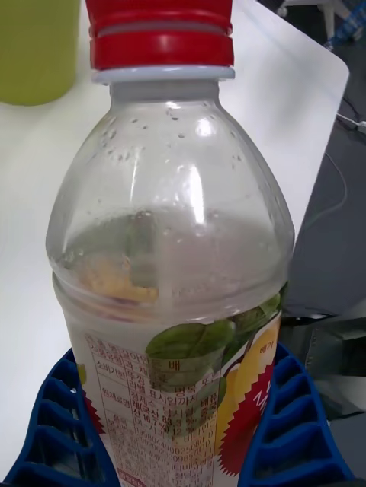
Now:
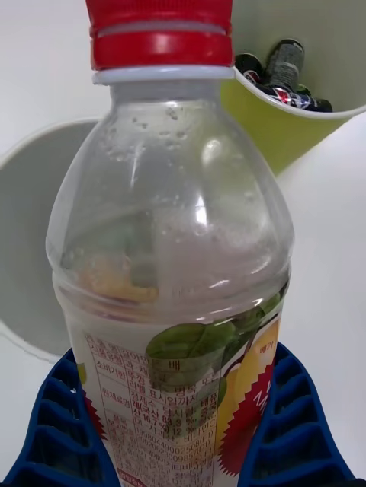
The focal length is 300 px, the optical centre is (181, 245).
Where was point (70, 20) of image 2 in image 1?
out of view
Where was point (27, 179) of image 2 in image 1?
out of view
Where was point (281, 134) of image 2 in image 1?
out of view
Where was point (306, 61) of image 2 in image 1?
out of view
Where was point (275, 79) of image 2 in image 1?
out of view
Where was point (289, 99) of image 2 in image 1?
out of view
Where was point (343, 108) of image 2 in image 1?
out of view
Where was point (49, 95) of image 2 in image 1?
out of view
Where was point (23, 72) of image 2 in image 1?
out of view
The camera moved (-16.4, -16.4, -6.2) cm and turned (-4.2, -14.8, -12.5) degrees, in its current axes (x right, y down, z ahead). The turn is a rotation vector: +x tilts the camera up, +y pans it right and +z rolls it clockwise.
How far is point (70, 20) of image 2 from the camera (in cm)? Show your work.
Same point in image 1: out of view, so can't triangulate
Depth by eye ≈ 51.3 cm
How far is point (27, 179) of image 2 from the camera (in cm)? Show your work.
Same point in image 1: out of view, so can't triangulate
Depth by eye ≈ 27.8 cm
